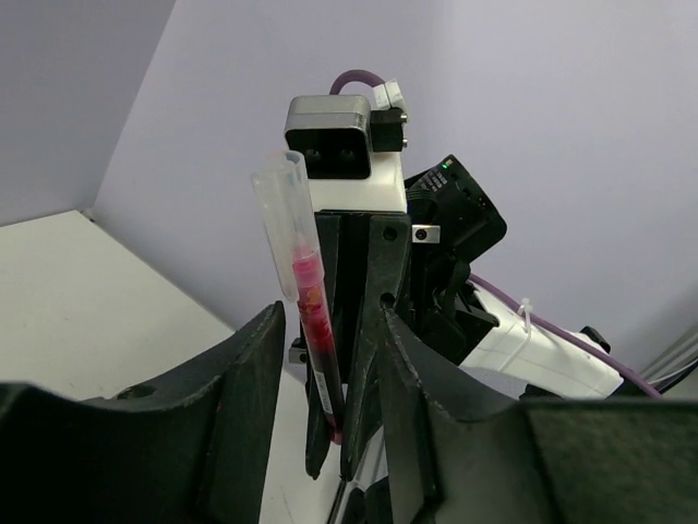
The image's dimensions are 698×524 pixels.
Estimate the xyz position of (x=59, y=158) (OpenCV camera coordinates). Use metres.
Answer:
(-0.493, -0.181, 0.723)

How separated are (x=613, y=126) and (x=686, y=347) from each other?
1.285ft

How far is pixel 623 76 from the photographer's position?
613 millimetres

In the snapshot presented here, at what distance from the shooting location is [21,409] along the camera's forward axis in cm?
3.4

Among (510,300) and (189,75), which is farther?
(189,75)

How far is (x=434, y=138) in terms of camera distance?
2.285 ft

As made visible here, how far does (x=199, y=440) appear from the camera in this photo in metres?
0.061

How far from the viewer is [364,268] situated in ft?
0.738

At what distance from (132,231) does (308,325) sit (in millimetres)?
863

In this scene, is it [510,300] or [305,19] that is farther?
[305,19]

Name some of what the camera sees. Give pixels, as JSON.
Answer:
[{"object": "clear pen cap", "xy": [278, 218]}]

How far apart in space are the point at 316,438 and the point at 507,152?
2.035 feet

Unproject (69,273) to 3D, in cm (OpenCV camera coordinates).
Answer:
(-46.7, 1.5, 71.0)

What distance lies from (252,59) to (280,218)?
0.712 meters

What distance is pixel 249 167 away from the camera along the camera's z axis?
785 millimetres

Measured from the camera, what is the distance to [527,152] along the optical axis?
673 millimetres

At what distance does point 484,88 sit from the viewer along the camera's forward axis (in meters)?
0.658

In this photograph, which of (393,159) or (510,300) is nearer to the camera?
(393,159)
